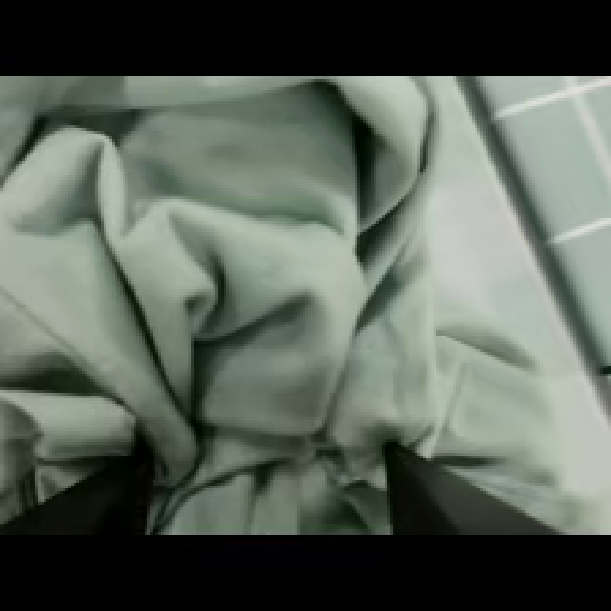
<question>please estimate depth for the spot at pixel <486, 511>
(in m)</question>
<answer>0.142 metres</answer>
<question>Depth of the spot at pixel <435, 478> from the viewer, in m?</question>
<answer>0.168 metres</answer>
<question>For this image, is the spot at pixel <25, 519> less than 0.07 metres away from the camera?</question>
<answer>nope</answer>
